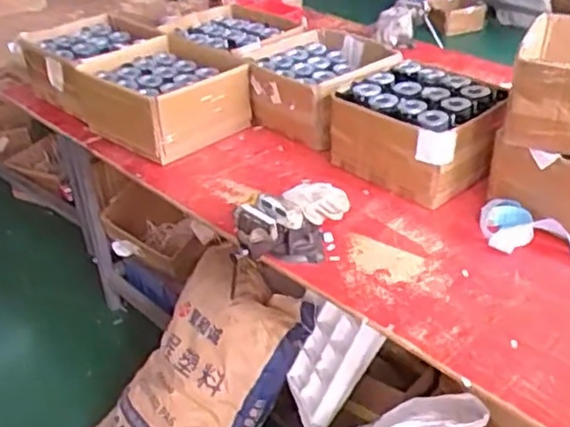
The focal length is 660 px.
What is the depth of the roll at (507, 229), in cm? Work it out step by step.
Endpoints: (507, 199), (507, 254)
Physical size: about 11.1 cm
Apparent size = 254 - 199 = 55 px
Depth = focal length * physical size / apparent size = 660 * 11.1 / 55 = 133.2 cm
